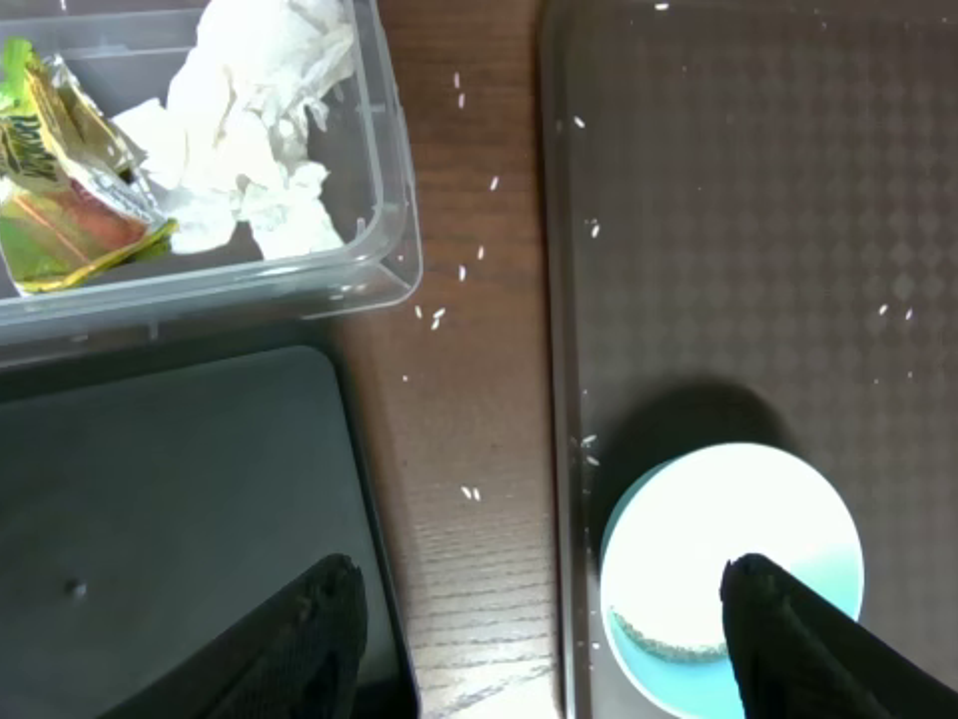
Q: Shifting the gripper to the camera's right: is that moving closer to the snack wrapper?
A: no
Q: If this photo were printed on thin paper and viewed from the back against a light, which side would the black tray at (789, 138) be on, left or right?
A: left
